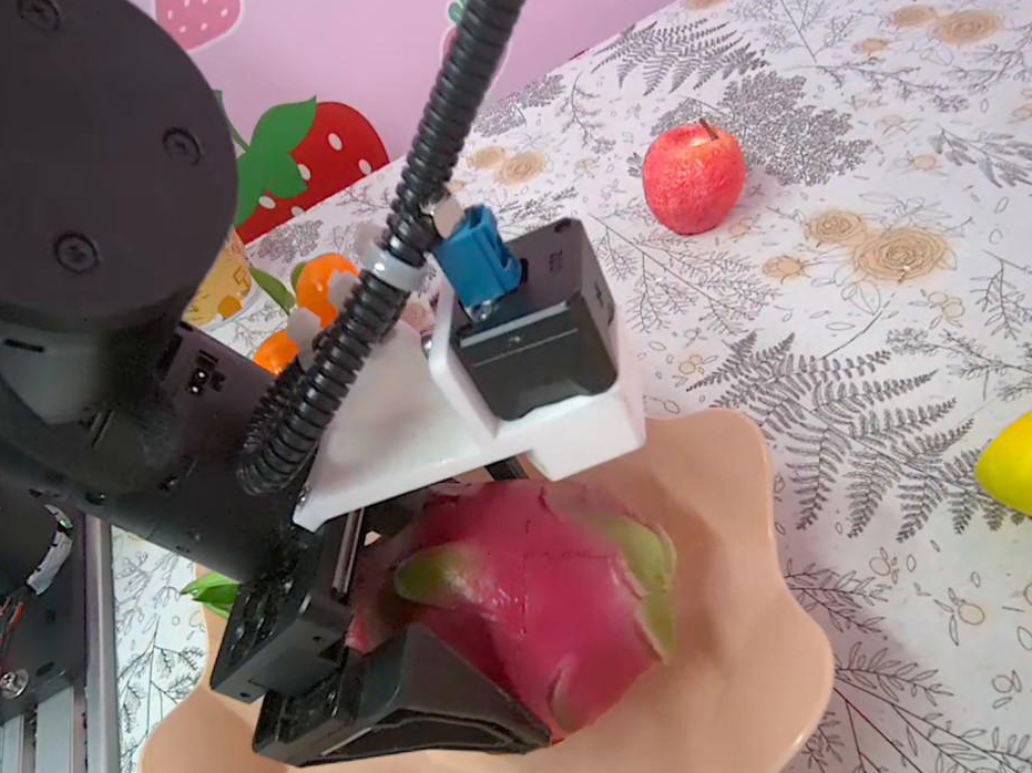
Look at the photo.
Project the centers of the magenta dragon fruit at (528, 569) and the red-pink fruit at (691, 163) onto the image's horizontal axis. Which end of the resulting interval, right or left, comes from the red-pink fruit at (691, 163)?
Right.
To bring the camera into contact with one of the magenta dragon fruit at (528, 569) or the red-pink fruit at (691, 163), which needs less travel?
The magenta dragon fruit.
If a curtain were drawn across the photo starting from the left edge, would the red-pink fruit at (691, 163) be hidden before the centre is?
No.
